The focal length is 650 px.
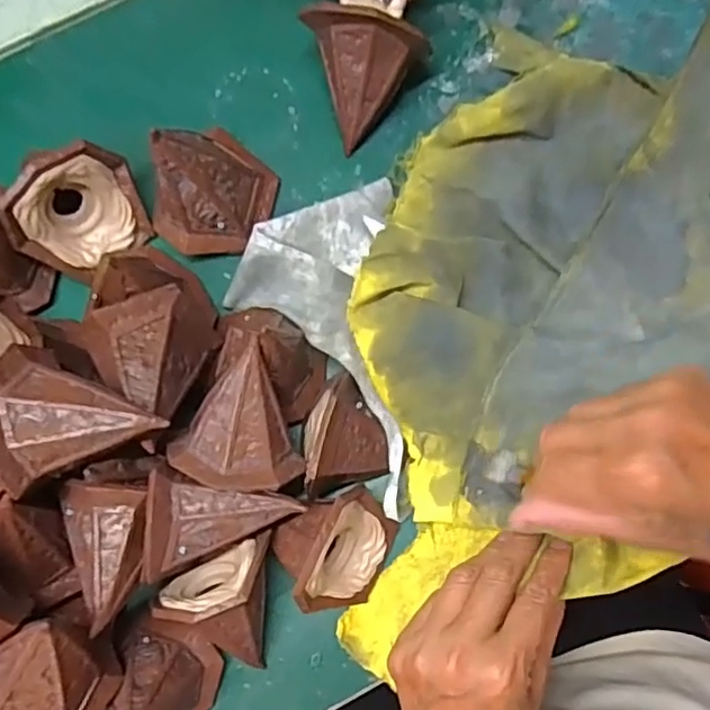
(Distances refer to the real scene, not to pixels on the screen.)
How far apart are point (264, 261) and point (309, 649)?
210mm

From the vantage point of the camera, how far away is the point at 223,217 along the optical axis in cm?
36.4

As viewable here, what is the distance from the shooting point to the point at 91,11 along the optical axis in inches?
16.39

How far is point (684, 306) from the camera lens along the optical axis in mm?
361

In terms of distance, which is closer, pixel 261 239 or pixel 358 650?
pixel 358 650

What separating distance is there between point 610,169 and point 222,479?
0.27 m

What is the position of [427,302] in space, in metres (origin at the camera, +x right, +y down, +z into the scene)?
(0.041, -0.026, 0.355)

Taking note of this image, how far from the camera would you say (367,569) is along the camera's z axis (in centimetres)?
33.0

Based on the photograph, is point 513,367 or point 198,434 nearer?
point 198,434

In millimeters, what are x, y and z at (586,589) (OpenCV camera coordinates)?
(118, 119, 301)

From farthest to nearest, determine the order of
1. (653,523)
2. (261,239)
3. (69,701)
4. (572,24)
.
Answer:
1. (572,24)
2. (261,239)
3. (69,701)
4. (653,523)

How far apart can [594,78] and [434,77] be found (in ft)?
0.29

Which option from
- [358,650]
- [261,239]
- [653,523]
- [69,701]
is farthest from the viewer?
[261,239]

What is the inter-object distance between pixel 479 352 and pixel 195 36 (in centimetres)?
25.5

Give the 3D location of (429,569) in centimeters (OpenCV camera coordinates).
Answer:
(4.1, 11.8, 33.5)

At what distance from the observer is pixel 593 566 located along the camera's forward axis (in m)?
0.30

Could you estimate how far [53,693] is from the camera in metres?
0.27

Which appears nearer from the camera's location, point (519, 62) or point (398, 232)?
point (398, 232)

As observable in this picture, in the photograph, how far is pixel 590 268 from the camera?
35.8 centimetres

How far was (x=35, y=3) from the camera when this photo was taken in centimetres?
41.9

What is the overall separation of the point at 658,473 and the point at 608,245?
0.586 feet

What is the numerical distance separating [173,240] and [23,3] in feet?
0.53

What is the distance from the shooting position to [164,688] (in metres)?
0.30
